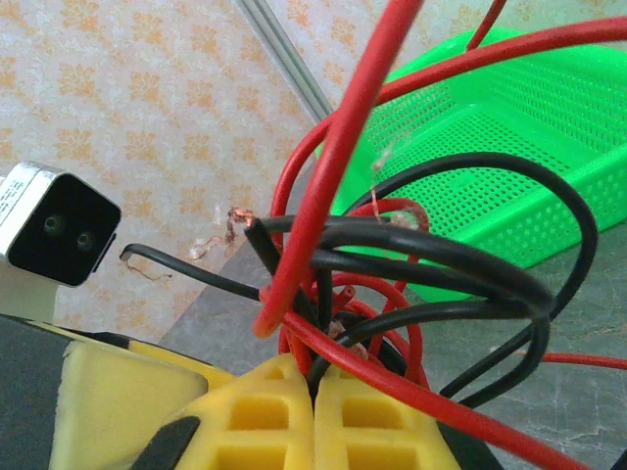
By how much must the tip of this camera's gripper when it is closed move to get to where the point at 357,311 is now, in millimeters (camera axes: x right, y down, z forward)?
(10, -13, 12)

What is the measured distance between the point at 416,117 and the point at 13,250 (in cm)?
52.4

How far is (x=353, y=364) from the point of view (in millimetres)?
62

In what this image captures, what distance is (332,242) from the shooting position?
66 mm

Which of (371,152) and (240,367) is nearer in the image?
(240,367)

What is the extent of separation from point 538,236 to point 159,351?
0.879 ft

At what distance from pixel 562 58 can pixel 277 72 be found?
21.37 inches

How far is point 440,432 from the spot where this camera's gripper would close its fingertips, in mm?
39

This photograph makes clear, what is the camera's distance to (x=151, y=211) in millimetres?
643

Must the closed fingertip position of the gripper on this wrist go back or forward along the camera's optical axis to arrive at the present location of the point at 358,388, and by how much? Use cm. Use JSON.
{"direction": "back", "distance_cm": 2.0}

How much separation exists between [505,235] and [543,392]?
108mm

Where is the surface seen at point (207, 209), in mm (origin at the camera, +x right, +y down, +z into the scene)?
(-202, -42, 703)

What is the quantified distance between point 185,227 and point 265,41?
0.387 meters

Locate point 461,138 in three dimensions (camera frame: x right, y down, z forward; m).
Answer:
(0.190, -0.123, 0.502)

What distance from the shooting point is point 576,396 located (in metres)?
0.241

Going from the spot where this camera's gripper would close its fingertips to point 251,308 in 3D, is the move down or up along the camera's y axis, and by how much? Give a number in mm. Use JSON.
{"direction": "down", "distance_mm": 68}

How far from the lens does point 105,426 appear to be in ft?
0.315

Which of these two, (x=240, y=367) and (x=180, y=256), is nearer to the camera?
(x=240, y=367)

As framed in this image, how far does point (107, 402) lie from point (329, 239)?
0.256 feet

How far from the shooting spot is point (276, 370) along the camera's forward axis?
3.20 inches

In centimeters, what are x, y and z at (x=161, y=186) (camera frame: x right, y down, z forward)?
(-26.6, -7.7, 64.9)

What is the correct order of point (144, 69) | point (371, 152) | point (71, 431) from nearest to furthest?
point (71, 431) < point (371, 152) < point (144, 69)

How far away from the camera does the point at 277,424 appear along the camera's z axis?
0.229ft

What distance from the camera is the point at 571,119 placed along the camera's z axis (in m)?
0.366

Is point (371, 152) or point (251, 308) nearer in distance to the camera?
point (251, 308)

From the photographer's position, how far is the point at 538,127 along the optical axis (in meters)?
0.423

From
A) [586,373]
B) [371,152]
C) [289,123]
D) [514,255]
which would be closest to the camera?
[586,373]
